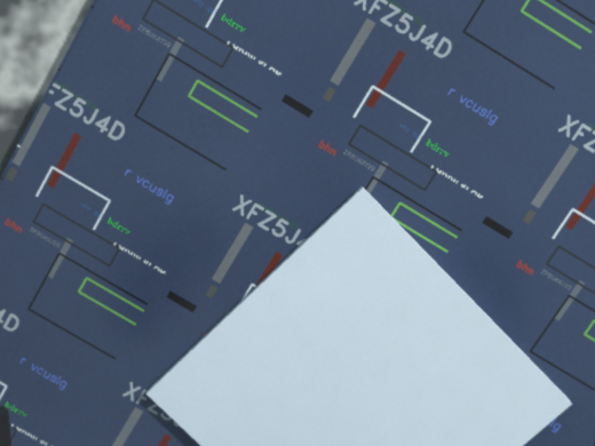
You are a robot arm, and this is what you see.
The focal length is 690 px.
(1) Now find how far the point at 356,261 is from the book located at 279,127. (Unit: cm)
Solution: 3.5
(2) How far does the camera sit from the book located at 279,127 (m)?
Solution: 0.158
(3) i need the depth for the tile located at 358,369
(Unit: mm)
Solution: 164
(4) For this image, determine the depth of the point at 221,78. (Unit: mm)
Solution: 157
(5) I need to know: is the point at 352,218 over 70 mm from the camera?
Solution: yep
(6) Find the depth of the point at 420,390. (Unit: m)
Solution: 0.164
